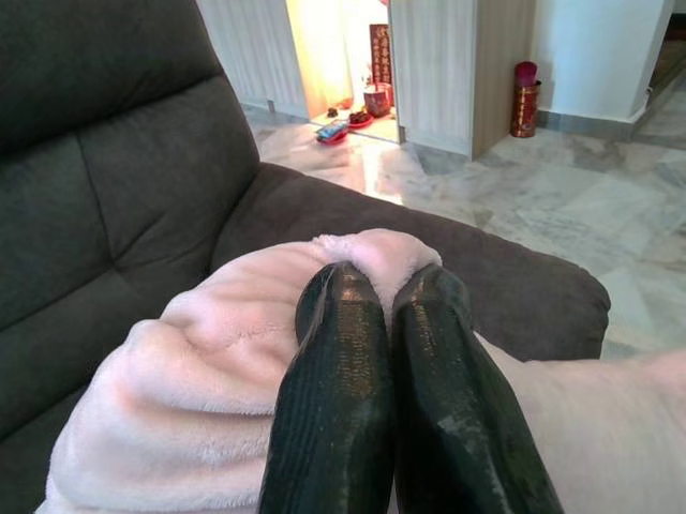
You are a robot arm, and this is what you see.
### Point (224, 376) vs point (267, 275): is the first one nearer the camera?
Yep.

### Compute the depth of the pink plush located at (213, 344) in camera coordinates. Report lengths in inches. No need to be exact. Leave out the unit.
4

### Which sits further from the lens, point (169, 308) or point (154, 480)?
point (169, 308)

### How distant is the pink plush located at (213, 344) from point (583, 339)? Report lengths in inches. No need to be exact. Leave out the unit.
18

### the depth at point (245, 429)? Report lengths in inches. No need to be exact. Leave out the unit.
3

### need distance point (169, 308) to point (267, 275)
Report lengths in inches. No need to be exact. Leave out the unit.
1

